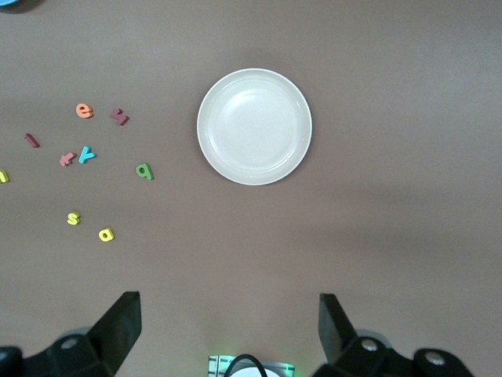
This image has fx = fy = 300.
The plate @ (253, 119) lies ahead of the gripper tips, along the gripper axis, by 395 mm.
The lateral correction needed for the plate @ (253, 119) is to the right.
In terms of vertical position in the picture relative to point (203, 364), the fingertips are further up.
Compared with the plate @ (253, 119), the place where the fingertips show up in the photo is lower.
